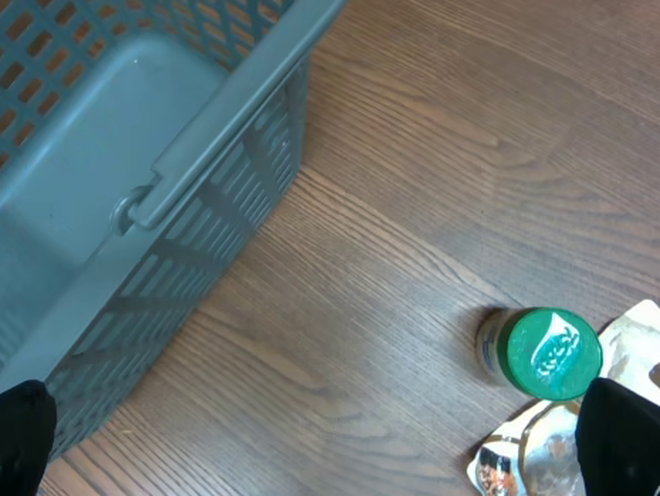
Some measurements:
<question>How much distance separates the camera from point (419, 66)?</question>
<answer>46.5 centimetres</answer>
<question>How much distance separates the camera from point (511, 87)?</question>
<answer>45.8 centimetres</answer>
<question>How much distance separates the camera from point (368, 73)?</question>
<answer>46.5 centimetres</answer>
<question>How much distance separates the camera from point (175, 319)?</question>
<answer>36.7 centimetres</answer>
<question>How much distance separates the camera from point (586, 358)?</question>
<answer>33.0 centimetres</answer>
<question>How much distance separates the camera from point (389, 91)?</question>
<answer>46.1 centimetres</answer>
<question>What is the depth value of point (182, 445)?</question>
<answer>41.3 centimetres</answer>
